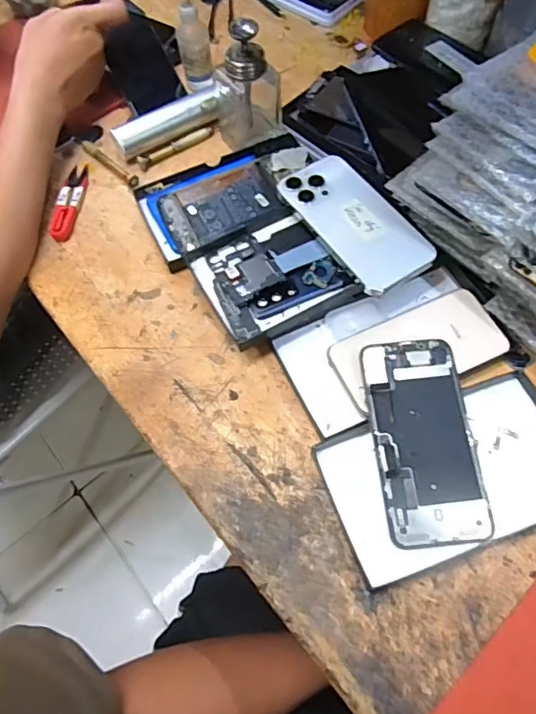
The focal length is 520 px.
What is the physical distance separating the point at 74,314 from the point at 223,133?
0.255 meters

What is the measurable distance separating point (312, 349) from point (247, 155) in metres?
0.223

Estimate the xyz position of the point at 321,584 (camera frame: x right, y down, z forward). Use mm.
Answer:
(36, 151, 353)

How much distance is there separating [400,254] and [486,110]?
0.119 m

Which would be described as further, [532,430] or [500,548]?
[532,430]

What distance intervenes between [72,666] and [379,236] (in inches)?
15.24

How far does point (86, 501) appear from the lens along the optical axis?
1.106 meters

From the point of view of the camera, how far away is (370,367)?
39.6 centimetres

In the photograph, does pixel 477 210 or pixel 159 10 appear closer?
pixel 477 210

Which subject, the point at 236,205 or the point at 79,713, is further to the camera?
the point at 236,205

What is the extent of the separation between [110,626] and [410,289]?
91.1 centimetres

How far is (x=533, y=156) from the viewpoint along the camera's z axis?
344 millimetres

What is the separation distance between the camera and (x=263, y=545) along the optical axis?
365 mm

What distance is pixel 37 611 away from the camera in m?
1.033

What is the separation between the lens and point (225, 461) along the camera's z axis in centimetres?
39.3

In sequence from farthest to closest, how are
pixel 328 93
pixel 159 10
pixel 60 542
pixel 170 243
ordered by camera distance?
1. pixel 60 542
2. pixel 159 10
3. pixel 328 93
4. pixel 170 243

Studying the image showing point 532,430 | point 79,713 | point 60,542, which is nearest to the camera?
point 79,713

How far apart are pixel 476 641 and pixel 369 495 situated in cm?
10.7

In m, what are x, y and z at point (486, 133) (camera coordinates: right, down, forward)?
(0.153, -0.157, 0.358)

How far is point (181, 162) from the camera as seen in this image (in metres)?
0.541

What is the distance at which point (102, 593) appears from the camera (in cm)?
104.0

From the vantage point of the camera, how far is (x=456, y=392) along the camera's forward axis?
1.283 feet

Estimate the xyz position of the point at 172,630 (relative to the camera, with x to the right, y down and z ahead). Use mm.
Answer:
(-104, 295, 570)
